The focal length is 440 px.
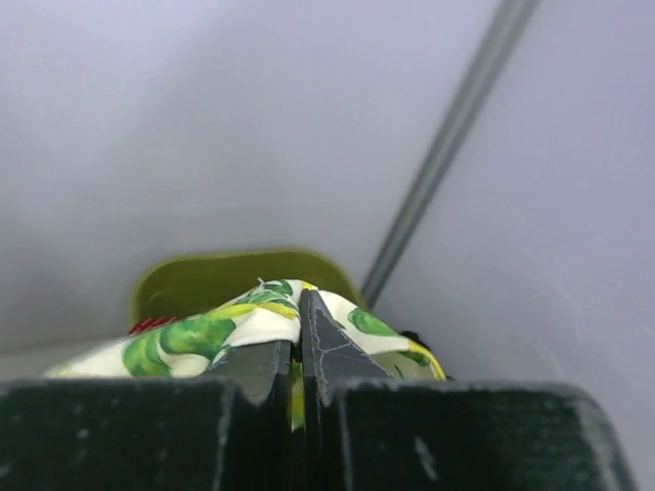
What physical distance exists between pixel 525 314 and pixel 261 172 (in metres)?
0.347

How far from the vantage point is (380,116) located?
1.728 ft

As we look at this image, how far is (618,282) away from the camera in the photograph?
423 mm

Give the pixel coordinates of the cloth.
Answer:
(198,336)

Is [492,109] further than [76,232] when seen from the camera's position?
Yes

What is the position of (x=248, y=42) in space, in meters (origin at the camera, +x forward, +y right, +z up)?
(0.407, -0.074, 0.189)

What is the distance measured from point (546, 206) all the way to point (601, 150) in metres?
0.077

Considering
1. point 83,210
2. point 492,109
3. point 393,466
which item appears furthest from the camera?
point 492,109

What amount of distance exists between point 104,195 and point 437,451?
0.500 meters

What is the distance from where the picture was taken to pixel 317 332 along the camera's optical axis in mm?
102

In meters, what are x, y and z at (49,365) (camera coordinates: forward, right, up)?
(0.564, -0.370, -0.160)

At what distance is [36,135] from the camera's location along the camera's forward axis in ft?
1.281

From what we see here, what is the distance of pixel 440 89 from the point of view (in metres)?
0.531

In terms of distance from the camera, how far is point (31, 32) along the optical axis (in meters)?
0.335

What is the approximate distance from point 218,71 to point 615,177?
0.382m

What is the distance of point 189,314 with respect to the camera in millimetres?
613

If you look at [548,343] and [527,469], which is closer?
[527,469]

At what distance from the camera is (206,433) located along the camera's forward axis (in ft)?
0.103
